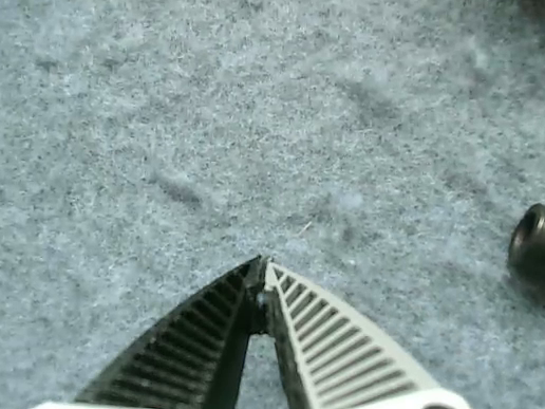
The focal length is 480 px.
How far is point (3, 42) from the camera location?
176 mm

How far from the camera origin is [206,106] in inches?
6.18

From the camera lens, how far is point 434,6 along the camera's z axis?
147 mm

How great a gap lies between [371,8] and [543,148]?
0.067m

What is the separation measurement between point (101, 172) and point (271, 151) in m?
0.058

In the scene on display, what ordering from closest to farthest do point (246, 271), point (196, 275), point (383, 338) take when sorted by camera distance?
point (383, 338) < point (246, 271) < point (196, 275)

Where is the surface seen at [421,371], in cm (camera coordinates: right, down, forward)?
(2.7, 3.0, 8.6)

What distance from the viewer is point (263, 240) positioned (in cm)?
14.7

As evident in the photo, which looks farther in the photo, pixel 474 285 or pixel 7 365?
pixel 7 365

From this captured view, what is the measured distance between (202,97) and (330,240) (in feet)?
0.207

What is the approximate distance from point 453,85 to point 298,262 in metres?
0.071

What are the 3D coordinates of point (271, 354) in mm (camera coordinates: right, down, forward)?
(0, 44, 141)

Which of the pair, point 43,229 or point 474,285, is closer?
point 474,285

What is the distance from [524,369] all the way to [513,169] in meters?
0.055

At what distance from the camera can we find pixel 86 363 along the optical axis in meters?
0.152

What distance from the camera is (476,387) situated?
0.426ft

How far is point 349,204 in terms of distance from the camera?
14.3 cm

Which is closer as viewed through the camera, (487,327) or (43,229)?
(487,327)

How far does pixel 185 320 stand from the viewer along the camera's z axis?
105 mm

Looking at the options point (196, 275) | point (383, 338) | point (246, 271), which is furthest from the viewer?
point (196, 275)

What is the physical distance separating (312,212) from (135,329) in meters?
0.066

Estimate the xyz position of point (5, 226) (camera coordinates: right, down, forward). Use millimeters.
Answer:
(-90, 7, 164)

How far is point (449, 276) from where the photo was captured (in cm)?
13.5
